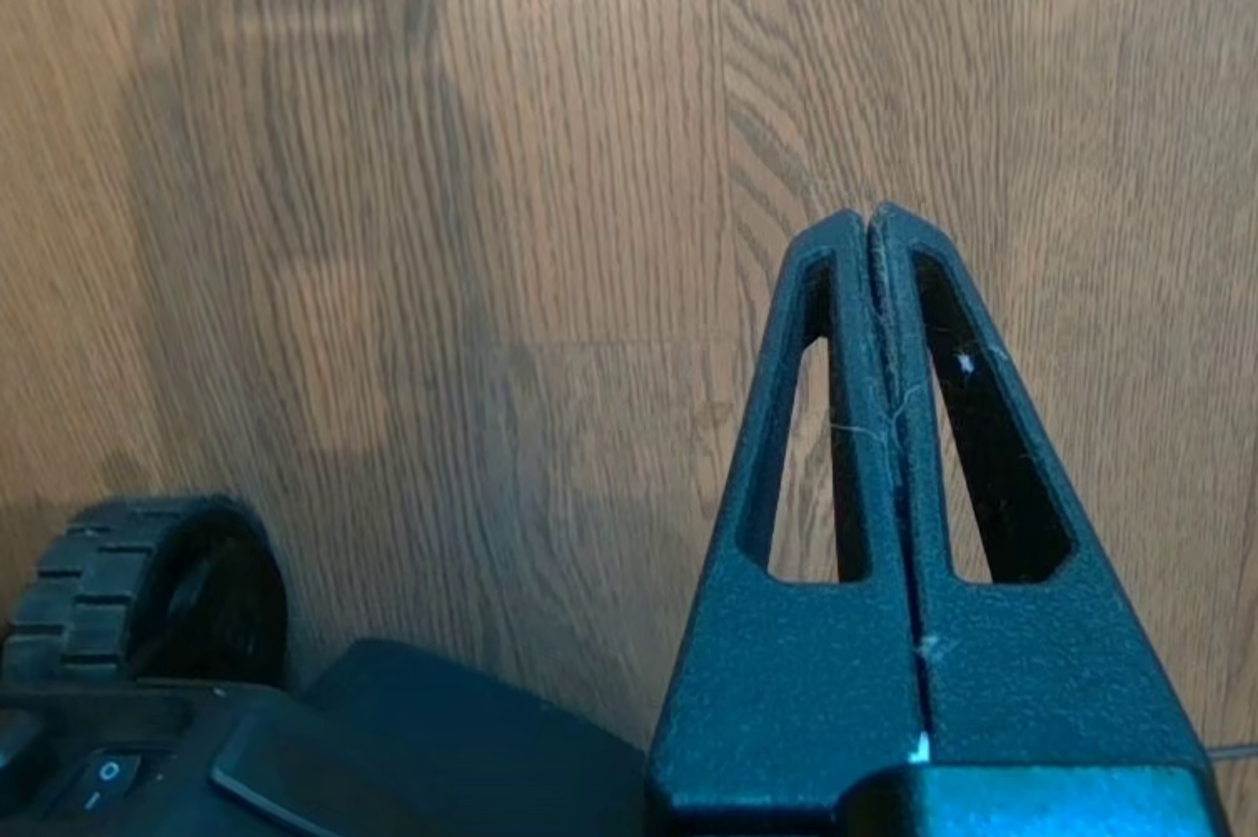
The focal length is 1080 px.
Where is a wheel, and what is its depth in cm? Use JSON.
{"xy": [157, 594], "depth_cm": 47.2}
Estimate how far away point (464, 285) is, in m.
0.519
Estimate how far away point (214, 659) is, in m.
0.495
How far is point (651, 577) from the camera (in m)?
0.566
